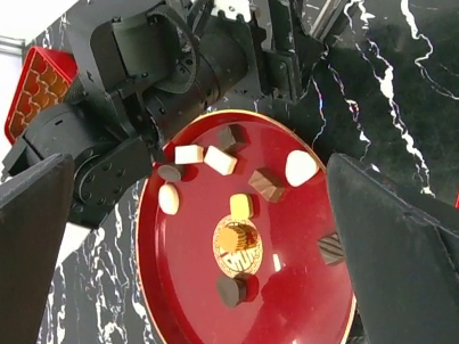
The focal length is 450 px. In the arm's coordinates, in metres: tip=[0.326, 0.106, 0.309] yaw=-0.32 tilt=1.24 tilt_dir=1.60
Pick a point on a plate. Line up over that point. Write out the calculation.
Plate: pixel (292, 324)
Spot straight below the gripper: (457, 187)
Error right in the picture ≈ -0.167 m
Error up in the picture ≈ -0.126 m
Picture right, in the arm's axes = (cos(yaw), sin(yaw)) = (cos(-0.32), sin(-0.32)) = (0.949, -0.315)
Picture up, in the arm's axes = (-sin(yaw), cos(yaw)) = (0.315, 0.949)
Move = error right * picture right + error up * picture up = -0.167 * (0.949, -0.315) + (-0.126) * (0.315, 0.949) = (-0.198, -0.067) m
Target = tip + move = (0.326, 0.106) + (-0.198, -0.067) = (0.128, 0.039) m
Length of the move = sqrt((-0.198)^2 + (-0.067)^2) = 0.209 m
Lined up before moving (within 0.02 m)? 0.209 >= 0.02, so no
